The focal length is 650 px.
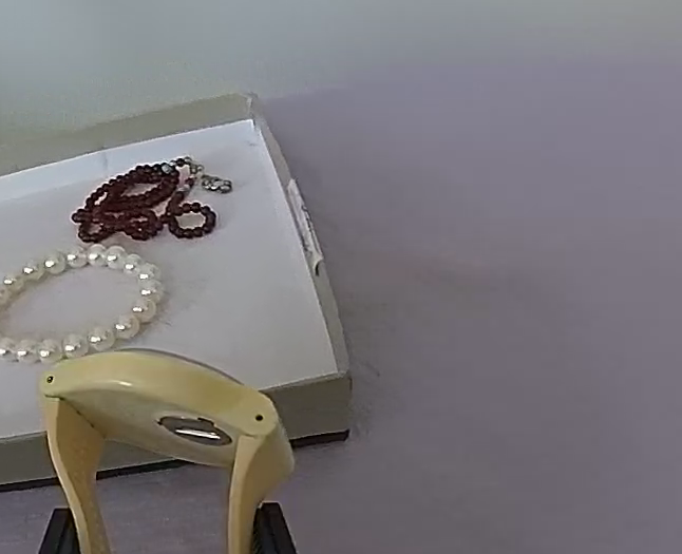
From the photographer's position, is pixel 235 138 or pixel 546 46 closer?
pixel 235 138

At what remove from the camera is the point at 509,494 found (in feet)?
0.567

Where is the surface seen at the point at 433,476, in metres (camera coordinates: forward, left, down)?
(0.177, -0.028, 0.055)

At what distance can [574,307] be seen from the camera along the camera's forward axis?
0.751 ft

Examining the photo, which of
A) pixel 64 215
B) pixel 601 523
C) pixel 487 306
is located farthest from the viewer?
pixel 64 215

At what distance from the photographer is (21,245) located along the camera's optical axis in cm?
26.6

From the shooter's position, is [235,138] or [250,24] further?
[250,24]

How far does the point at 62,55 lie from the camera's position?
63.4cm

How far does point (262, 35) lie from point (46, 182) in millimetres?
446

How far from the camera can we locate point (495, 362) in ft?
0.686

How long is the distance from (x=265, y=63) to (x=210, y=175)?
0.452m

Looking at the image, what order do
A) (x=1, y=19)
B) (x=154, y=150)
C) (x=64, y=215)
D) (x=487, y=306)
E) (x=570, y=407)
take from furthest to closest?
(x=1, y=19) > (x=154, y=150) > (x=64, y=215) > (x=487, y=306) > (x=570, y=407)

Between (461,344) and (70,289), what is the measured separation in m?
0.150

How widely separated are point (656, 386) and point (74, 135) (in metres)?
0.278

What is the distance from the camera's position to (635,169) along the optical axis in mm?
301

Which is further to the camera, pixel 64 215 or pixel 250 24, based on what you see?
pixel 250 24

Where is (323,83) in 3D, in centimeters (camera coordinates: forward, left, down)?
(73.4, 1.2, -22.3)

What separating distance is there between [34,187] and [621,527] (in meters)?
0.292

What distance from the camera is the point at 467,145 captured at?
315 millimetres

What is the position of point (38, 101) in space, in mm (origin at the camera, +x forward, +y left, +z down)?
(658, 327, -207)

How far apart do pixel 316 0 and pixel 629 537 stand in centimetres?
63.7

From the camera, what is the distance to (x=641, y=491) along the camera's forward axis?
0.563 ft

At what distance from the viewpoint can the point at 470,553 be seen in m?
0.159
